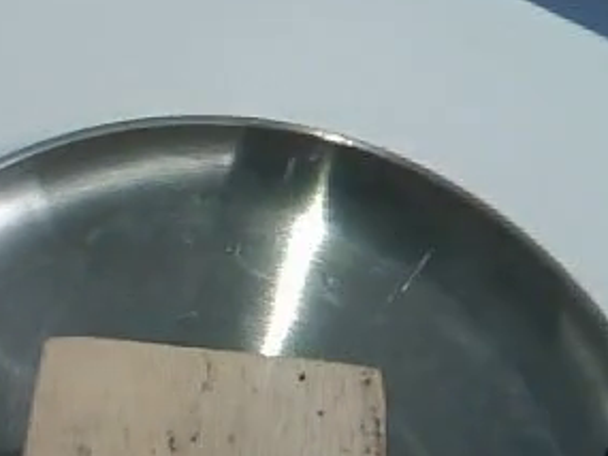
Input: Is it point column 212, row 352 or point column 449, row 405 that's closer to the camera?
Output: That would be point column 212, row 352.
Input: Depth reading at point column 566, row 152 in centimetres?
Output: The depth is 38.4 centimeters.
Input: distance point column 566, row 152 and point column 212, row 352
Use centimetres.
Output: roughly 19.4 centimeters
